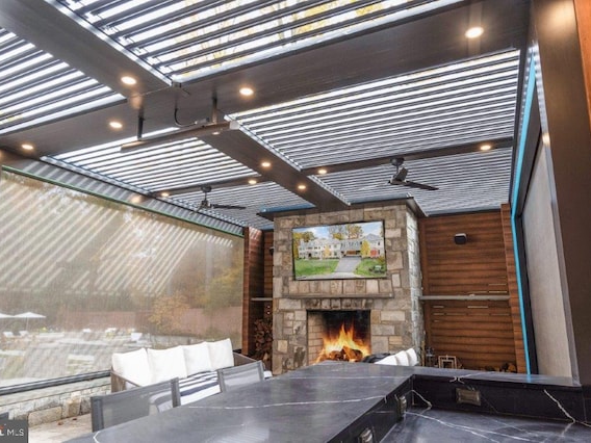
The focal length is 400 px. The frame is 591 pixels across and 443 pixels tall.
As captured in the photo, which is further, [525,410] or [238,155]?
[238,155]

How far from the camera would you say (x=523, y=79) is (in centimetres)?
288

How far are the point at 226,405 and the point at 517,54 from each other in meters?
2.75

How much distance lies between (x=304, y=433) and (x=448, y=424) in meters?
0.85

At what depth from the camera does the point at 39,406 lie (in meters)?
4.07

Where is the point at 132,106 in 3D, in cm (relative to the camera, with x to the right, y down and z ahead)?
(-128, -90, 311)

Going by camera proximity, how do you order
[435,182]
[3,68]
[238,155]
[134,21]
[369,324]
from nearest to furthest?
[134,21] < [3,68] < [238,155] < [435,182] < [369,324]

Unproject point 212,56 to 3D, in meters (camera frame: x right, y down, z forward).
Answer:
(-0.55, -1.10, 2.65)

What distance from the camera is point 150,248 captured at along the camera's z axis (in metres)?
5.88

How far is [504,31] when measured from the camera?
234cm

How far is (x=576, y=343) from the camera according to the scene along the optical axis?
1657 millimetres

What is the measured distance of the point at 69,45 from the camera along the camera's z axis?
239 centimetres

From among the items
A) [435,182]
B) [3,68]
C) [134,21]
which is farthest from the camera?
[435,182]

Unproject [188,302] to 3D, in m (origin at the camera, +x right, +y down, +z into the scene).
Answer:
(-1.77, 1.33, 6.58)

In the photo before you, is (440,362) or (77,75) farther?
(440,362)

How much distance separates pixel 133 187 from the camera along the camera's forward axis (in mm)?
5582

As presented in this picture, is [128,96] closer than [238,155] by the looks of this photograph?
Yes

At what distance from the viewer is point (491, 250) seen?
6.86m

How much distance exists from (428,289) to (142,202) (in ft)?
16.4

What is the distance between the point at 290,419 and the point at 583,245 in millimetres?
1374

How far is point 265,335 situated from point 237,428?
273 inches

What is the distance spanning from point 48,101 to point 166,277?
3.46 metres

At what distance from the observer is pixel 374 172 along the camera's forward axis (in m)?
4.97
